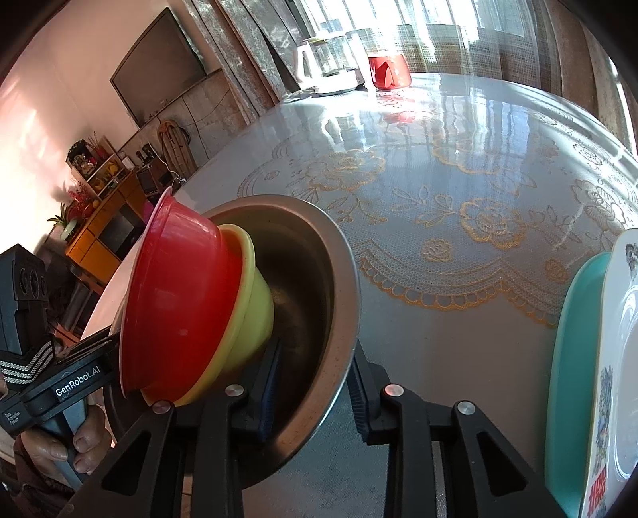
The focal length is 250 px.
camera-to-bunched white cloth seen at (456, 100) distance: not in this picture
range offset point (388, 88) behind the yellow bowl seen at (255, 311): 29.6 cm
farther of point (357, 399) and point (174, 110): point (174, 110)
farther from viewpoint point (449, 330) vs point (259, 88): point (259, 88)
